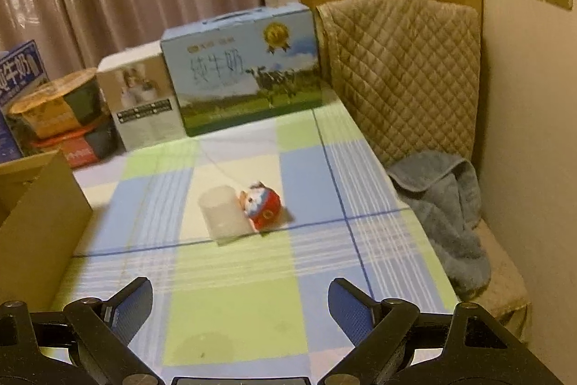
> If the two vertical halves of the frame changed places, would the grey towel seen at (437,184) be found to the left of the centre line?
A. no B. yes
B. yes
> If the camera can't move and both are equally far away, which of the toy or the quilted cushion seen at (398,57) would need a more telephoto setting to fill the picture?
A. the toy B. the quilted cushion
A. the toy
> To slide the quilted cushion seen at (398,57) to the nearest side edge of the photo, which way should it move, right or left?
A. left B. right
B. right
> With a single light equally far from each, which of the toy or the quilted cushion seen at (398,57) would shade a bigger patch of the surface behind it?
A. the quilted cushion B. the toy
A. the quilted cushion
